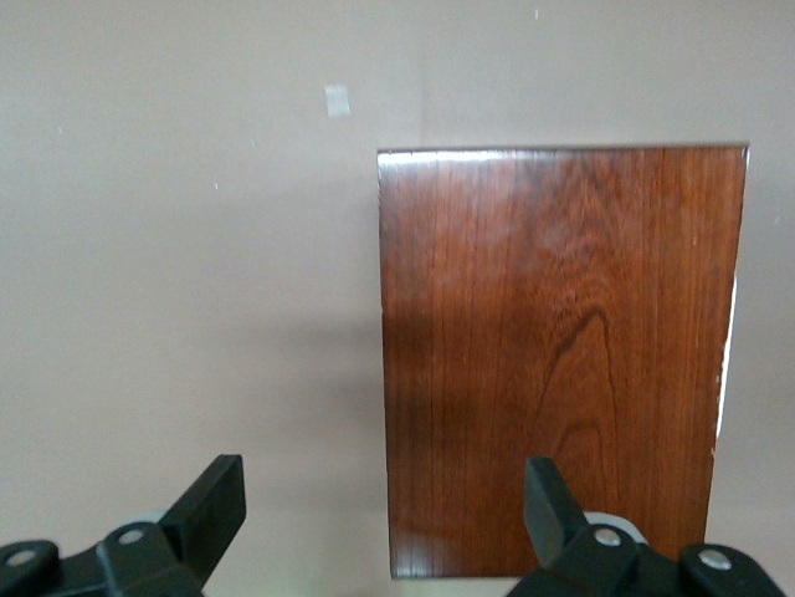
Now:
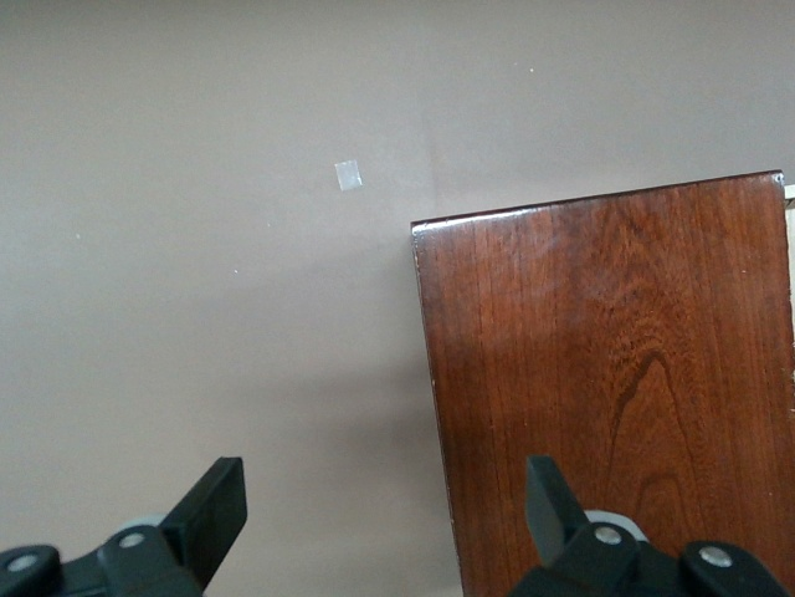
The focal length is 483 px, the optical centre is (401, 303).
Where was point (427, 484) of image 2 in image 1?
[381, 414]
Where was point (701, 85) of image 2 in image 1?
[707, 52]
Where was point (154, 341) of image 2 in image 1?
[131, 245]
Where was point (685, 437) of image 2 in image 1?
[612, 391]
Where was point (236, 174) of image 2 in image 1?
[225, 87]
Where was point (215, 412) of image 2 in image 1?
[185, 321]
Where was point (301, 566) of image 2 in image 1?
[254, 474]
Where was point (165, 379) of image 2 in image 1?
[139, 284]
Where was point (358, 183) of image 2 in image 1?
[346, 111]
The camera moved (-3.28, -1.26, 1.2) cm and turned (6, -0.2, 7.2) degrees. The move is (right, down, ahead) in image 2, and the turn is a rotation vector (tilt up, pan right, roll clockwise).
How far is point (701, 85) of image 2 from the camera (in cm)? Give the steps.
Match in image 1: (707, 52)
Lens distortion: small
Corrected for the turn = (707, 52) rotated by (-6, 0.2, -7.2) degrees = (665, 79)
Shift in x = 665 - 701 = -36 px
Pixels from centre = 665 - 401 = 264 px
Depth = (focal length * move right - pixels from centre * move ahead) / shift = (483 * (-3.28) - 264 * 1.2) / (-36) = (-1584.24 - 316.8) / (-36) = -1901.04 / (-36) = 52.8 cm
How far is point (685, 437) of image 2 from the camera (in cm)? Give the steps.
Match in image 1: (612, 391)
Lens distortion: small
Corrected for the turn = (612, 391) rotated by (-6, 0.2, -7.2) degrees = (632, 416)
Shift in x = 632 - 685 = -53 px
Pixels from centre = 632 - 401 = 231 px
Depth = (focal length * move right - pixels from centre * move ahead) / shift = (483 * (-3.28) - 231 * 1.2) / (-53) = (-1584.24 - 277.2) / (-53) = -1861.44 / (-53) = 35.1 cm
